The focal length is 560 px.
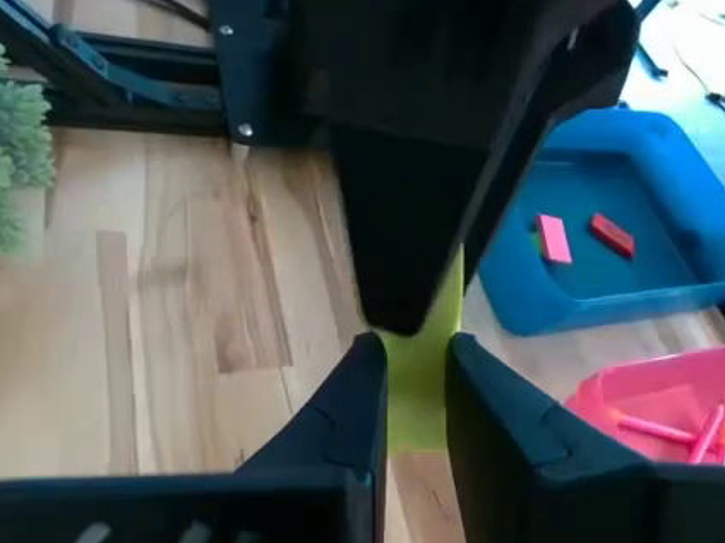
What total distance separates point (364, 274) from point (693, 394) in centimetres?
43.8

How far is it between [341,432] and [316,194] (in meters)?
0.352

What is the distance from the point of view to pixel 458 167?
0.082 m

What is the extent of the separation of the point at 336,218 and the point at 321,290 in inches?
2.54

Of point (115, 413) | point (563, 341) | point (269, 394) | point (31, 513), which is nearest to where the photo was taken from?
point (31, 513)

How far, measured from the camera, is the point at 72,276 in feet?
1.023

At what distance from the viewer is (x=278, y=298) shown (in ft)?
1.151

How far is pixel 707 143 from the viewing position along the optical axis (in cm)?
262.4

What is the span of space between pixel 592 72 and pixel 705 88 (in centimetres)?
350.4

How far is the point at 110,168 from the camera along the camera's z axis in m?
0.359

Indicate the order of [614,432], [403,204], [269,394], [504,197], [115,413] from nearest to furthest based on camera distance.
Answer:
[403,204]
[504,197]
[115,413]
[269,394]
[614,432]

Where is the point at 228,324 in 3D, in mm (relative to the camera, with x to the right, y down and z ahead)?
(-79, 31, 330)

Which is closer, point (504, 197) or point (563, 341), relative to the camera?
point (504, 197)

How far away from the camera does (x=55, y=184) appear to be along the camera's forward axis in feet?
1.112

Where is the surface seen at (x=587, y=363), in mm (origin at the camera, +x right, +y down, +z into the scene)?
(169, 70, 416)

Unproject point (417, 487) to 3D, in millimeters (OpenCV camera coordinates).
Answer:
(31, 123, 318)

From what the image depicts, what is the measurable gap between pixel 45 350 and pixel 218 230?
0.405 ft

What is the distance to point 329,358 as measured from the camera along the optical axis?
1.120 ft

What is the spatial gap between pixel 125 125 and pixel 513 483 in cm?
37.8

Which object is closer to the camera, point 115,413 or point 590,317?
point 115,413

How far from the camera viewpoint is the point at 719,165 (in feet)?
8.320

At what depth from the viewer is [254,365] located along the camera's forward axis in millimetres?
322

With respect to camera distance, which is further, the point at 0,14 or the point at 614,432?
the point at 614,432
